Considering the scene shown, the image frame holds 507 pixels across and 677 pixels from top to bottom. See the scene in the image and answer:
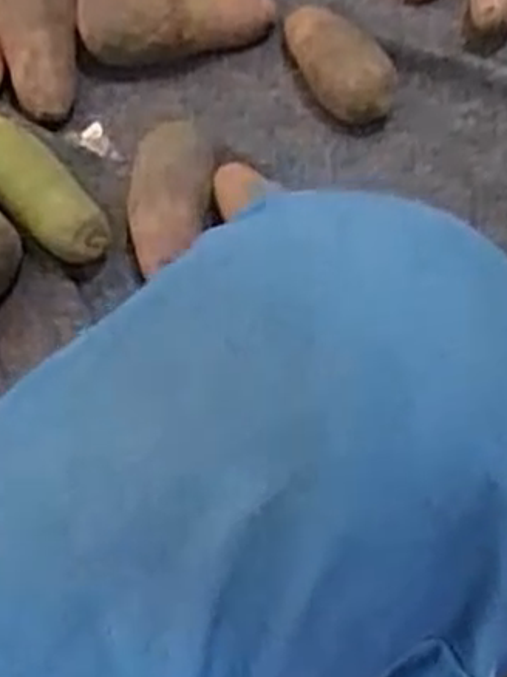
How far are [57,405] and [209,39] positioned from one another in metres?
0.735

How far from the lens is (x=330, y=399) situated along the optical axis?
22.1cm

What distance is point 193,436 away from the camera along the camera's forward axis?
23.2 centimetres

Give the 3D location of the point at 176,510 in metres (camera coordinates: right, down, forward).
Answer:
(-0.018, 0.040, 0.233)

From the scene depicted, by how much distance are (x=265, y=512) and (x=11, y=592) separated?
0.075m

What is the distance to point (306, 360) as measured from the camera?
0.733 ft

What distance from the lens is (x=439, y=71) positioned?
90.8 cm

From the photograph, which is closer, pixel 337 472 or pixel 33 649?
pixel 337 472

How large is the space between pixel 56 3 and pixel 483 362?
31.30 inches

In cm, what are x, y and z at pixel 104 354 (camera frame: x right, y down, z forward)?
(-3.7, 0.5, 25.8)

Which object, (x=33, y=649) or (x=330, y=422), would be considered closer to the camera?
(x=330, y=422)

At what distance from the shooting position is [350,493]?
22.5 centimetres

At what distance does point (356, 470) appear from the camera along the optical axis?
0.224 m

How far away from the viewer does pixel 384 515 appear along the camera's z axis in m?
0.227

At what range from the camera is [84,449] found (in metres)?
0.252

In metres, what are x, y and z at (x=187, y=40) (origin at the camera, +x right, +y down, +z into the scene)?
(-0.054, -0.255, 0.946)

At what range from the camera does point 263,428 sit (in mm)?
225

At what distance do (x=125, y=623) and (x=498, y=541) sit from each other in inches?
3.72

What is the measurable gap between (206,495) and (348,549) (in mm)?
35

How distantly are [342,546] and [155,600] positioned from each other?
4.8 centimetres
